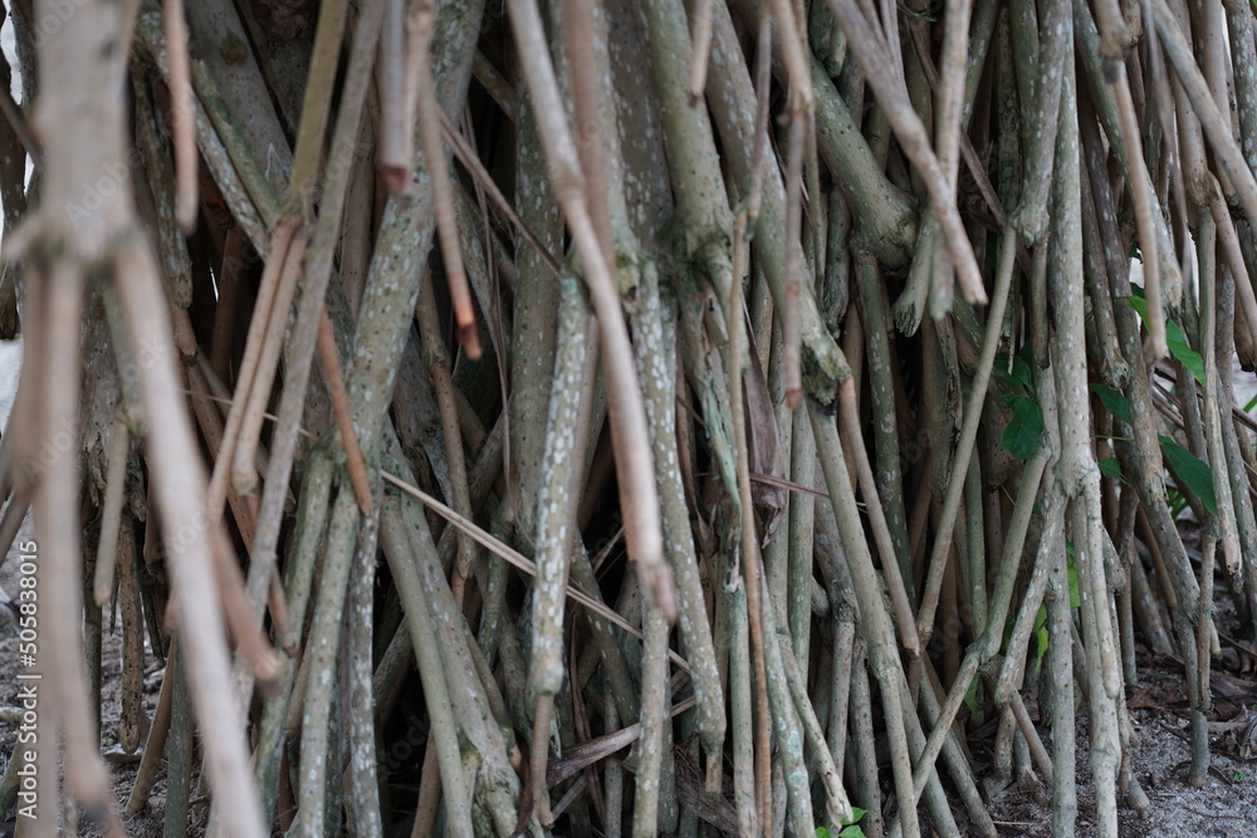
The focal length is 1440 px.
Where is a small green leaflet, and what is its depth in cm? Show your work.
Pixel: (1174, 341)
Endpoints: (1133, 297), (1203, 385)
Apparent size = sqrt((1203 - 1133)^2 + (385 - 297)^2) = 112 px
Real size ≈ 14.6 cm
Distance from the camera = focal length * real size / apparent size = 1440 * 14.6 / 112 = 187.7 cm
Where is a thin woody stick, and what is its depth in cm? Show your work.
Pixel: (343, 413)
Endpoints: (323, 310), (368, 516)
Apparent size = sqrt((368 - 323)^2 + (516 - 310)^2) = 211 px
Real size ≈ 22.2 cm
Distance from the camera = focal length * real size / apparent size = 1440 * 22.2 / 211 = 151.5 cm
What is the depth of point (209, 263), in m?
1.924
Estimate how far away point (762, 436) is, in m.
1.650
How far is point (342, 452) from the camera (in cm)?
157.7
